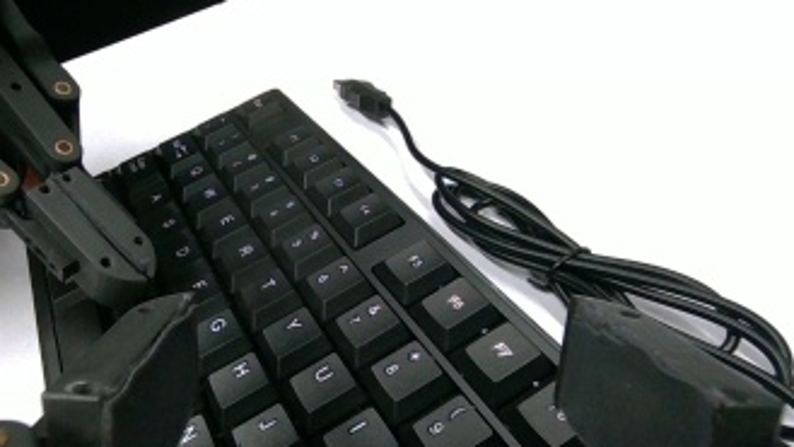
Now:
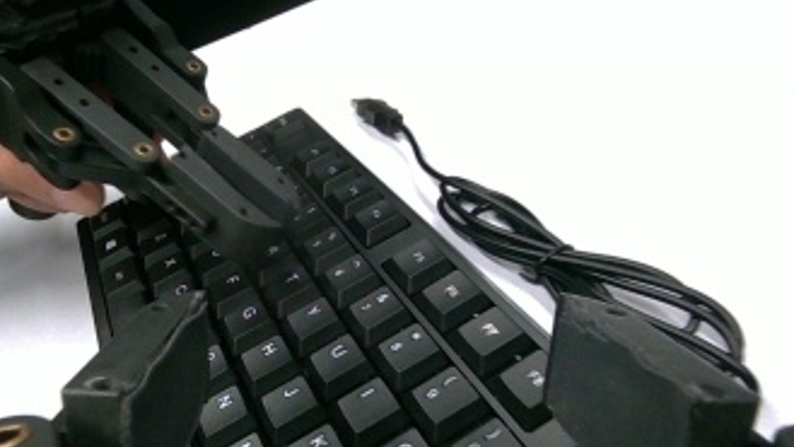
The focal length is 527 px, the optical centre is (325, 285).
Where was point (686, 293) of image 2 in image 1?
[722, 305]
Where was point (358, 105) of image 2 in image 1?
[341, 86]
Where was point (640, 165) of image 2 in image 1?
[655, 157]
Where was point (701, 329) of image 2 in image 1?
[740, 348]
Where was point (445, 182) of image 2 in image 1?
[440, 173]
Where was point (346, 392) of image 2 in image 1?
[332, 425]
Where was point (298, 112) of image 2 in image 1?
[274, 93]
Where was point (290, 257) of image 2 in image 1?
[266, 259]
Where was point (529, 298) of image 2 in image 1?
[541, 309]
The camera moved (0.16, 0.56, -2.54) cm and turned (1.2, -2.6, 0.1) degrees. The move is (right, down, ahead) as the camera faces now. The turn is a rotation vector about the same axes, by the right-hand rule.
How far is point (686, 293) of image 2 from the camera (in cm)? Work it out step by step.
Match in image 1: (722, 305)
Lens distortion: small
Corrected for the turn = (722, 305) rotated by (-1.2, 2.6, -0.1) degrees = (761, 316)
Parallax in x = 761 - 686 = 75 px
Pixels from centre = 761 - 325 = 436 px
Depth = (focal length × move right - pixels from centre × move ahead) / parallax = (527 × 0.16 - 436 × (-2.54)) / 75 = (84.32 - (-1107.44)) / 75 = 1191.76 / 75 = 15.9 cm
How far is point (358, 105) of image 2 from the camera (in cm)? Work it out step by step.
Match in image 1: (341, 86)
Lens distortion: small
Corrected for the turn = (341, 86) rotated by (-1.2, 2.6, -0.1) degrees = (364, 98)
Parallax in y = 98 - 105 = -7 px, too small to triangulate
Estimated depth ≈ 28.7 cm
